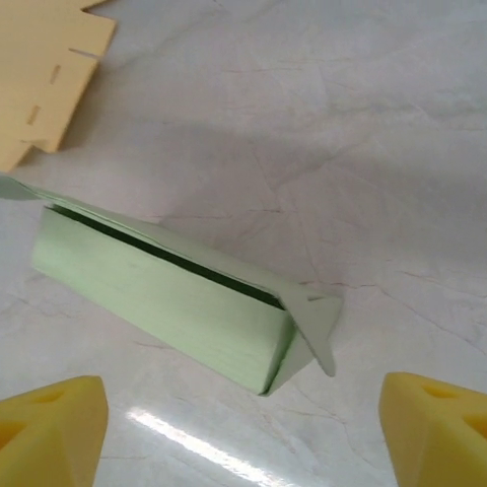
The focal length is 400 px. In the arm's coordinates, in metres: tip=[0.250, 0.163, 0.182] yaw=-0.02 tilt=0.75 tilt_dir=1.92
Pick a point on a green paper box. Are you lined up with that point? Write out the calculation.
Green paper box: at (255, 325)
Spot straight below the gripper: (329, 359)
Gap right in the picture ≈ -0.017 m
Gap up in the picture ≈ 0.018 m
Picture right, in the arm's axes = (cos(yaw), sin(yaw)) = (cos(-0.02), sin(-0.02)) = (1.000, -0.020)
Picture up, in the arm's axes = (-sin(yaw), cos(yaw)) = (0.020, 1.000)
Move = gap right * picture right + gap up * picture up = -0.017 * (1.000, -0.020) + 0.018 * (0.020, 1.000) = (-0.017, 0.018) m
New position = tip + move = (0.250, 0.163) + (-0.017, 0.018) = (0.233, 0.181) m
Length of the move = sqrt((-0.017)^2 + 0.018^2) = 0.025 m
Lined up (within 0.02 m)? 0.025 >= 0.02, so no
